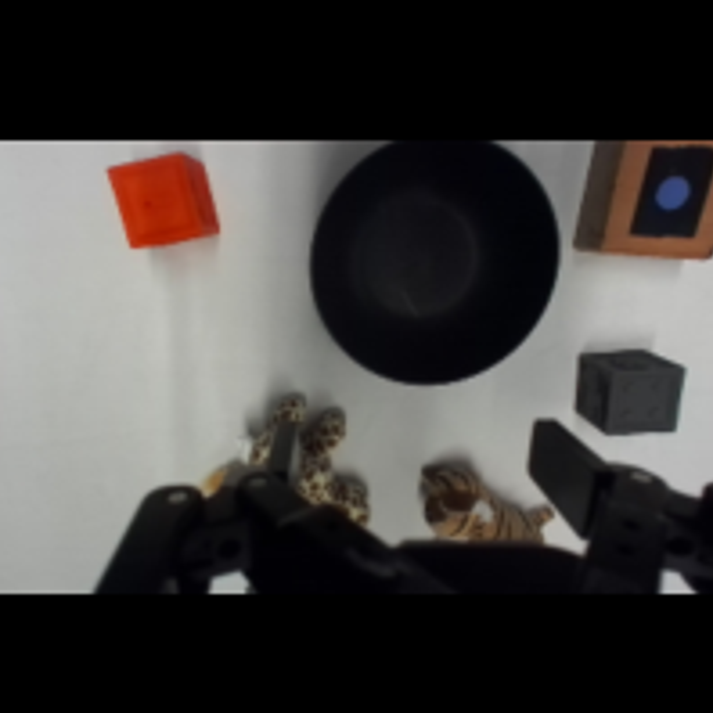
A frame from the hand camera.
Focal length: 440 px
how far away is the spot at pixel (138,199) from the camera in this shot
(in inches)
~12.0 inches

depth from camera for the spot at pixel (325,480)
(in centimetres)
~38.7 centimetres

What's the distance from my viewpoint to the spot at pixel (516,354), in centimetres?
~39.3 centimetres

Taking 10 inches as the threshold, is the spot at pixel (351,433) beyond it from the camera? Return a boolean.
true

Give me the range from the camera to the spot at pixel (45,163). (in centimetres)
~34.2 centimetres

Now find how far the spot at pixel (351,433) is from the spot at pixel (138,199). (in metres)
~0.257 metres

